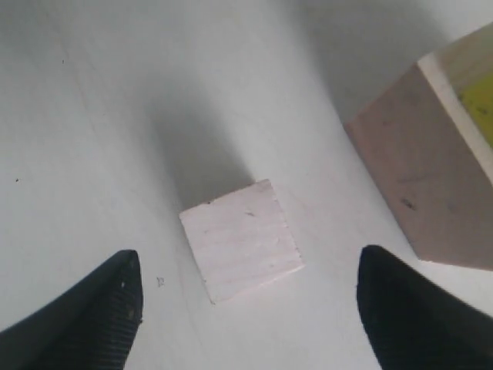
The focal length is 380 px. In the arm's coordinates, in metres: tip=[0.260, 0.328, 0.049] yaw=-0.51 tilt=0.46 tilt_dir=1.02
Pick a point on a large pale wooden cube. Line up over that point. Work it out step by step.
Large pale wooden cube: pixel (242, 243)
Spot straight below the gripper: (246, 262)
Offset right in the picture: about -0.002 m
Offset up in the picture: about 0.007 m
Picture right, in the arm's axes = (cos(yaw), sin(yaw)) = (cos(-0.51), sin(-0.51)) = (0.873, -0.488)
Picture up, in the arm's axes = (-sin(yaw), cos(yaw)) = (0.488, 0.873)
Move = offset right * picture right + offset up * picture up = -0.002 * (0.873, -0.488) + 0.007 * (0.488, 0.873) = (0.002, 0.007) m
New position = tip + move = (0.260, 0.328) + (0.002, 0.007) = (0.262, 0.335) m
Distance to move = sqrt(0.002^2 + 0.007^2) = 0.007 m
Lined up to begin with (within 0.02 m)? 0.007 < 0.02, so yes
